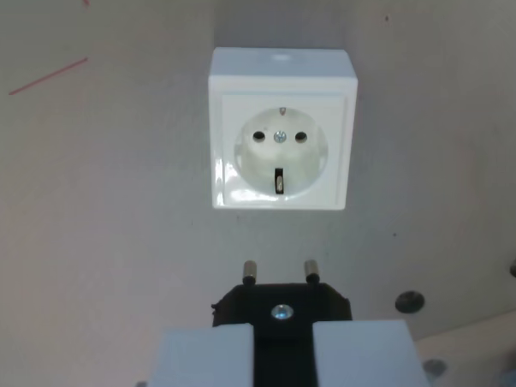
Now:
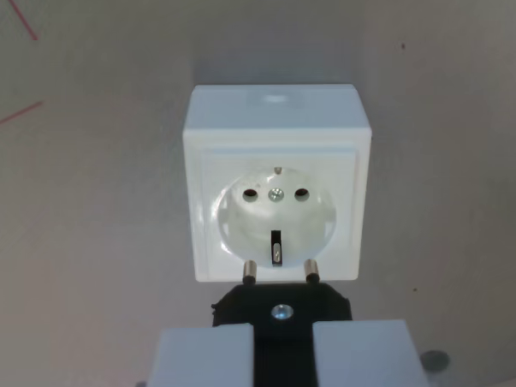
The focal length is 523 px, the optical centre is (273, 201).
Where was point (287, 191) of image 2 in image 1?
[288, 134]
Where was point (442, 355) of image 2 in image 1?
[418, 297]
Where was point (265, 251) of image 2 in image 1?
[270, 183]
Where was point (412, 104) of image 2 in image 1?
[395, 68]
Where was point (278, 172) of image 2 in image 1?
[282, 113]
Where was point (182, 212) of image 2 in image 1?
[199, 159]
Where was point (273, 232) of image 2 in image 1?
[276, 169]
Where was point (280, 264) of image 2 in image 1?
[282, 192]
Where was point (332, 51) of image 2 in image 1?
[329, 22]
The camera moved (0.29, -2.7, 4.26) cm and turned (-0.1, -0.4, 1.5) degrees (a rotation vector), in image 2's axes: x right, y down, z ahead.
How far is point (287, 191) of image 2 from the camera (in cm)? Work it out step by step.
Same point in image 1: (288, 134)
Lens distortion: small
Without the rotation = (288, 134) rotated by (0.1, 0.4, -1.5) degrees = (290, 133)
Parallax in y = 133 - 191 = -58 px
Pixels from centre = 133 - 201 = -68 px
Depth = (focal length · move down - pixels from centre · move ahead) / parallax = (523 · (-2.7) - (-68) · 4.26) / (-58) = (-1412.1 - (-289.68)) / (-58) = -1122.42 / (-58) = 19.4 cm
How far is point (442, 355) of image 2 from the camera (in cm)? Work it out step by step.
Same point in image 1: (418, 297)
Lens distortion: small
Without the rotation = (418, 297) rotated by (0.1, 0.4, -1.5) degrees = (424, 292)
Parallax in y = 292 - 355 = -63 px
Pixels from centre = 292 - 201 = 91 px
Depth = (focal length · move down - pixels from centre · move ahead) / parallax = (523 · (-2.7) - 91 · 4.26) / (-63) = (-1412.1 - 387.66) / (-63) = -1799.76 / (-63) = 28.6 cm
